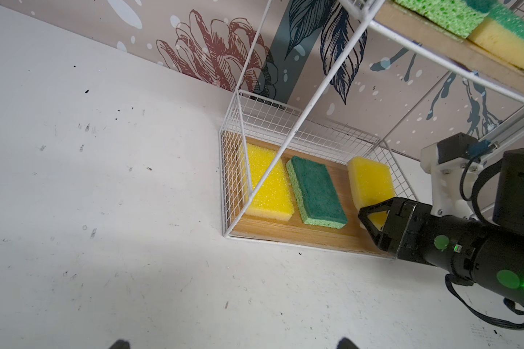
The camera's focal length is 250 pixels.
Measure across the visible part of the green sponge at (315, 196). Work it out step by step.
Real span ~ 12.2 cm
Edges: (300, 157), (327, 227)
Span in pixels = sqrt((327 - 300)**2 + (227 - 157)**2) = 75 px
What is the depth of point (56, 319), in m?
0.208
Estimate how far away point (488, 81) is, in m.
0.174
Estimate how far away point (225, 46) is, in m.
0.497
